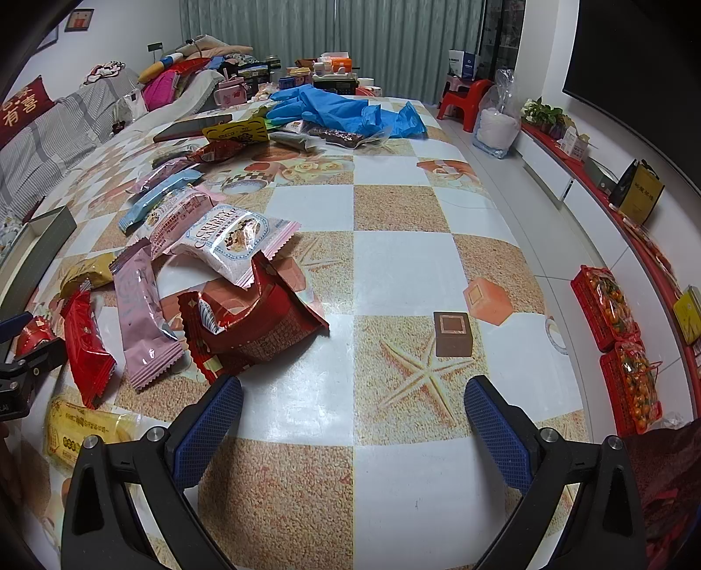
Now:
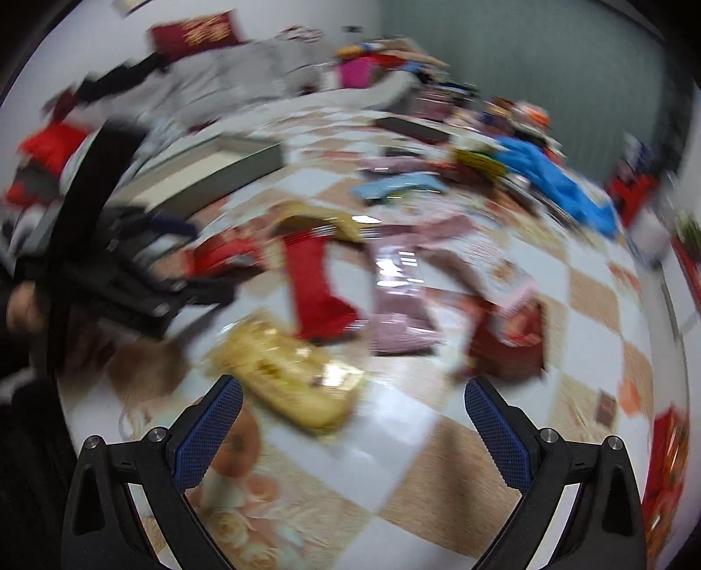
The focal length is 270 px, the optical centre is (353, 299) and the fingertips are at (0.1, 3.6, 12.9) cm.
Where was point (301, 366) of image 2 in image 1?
[84, 431]
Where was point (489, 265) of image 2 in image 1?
[222, 237]
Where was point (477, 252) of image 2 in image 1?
[210, 228]
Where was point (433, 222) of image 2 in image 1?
[165, 222]
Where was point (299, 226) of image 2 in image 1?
[71, 291]
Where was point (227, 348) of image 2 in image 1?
[48, 436]
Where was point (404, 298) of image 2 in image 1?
[138, 323]
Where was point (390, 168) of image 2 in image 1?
[152, 182]
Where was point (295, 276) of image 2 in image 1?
[68, 344]
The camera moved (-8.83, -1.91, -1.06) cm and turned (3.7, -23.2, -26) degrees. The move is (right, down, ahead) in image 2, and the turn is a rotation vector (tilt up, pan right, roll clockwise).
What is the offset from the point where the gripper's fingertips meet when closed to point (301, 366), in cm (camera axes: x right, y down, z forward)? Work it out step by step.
Match in image 1: (84, 431)
Lens distortion: too large to triangulate
Depth by eye: about 12.8 cm
Right of the camera: about -2.6 cm
Down from the camera: about 3.3 cm
From the fingertips = (right, down, depth) - fingertips = (-2.6, 3.3, 12.8) - (0.1, 3.6, 12.9) = (-2.7, -0.3, -0.1) cm
Between the fingers? maybe
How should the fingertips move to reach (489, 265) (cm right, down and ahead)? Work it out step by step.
Match in image 1: (222, 237)
Lens distortion: too large to triangulate
Depth by eye: about 16.8 cm
Right of the camera: about 9.3 cm
Down from the camera: about -2.4 cm
From the fingertips = (right, down, depth) - fingertips = (9.3, -2.4, 16.8) - (0.1, 3.6, 12.9) = (9.2, -6.0, 3.9) cm
Between the fingers? no
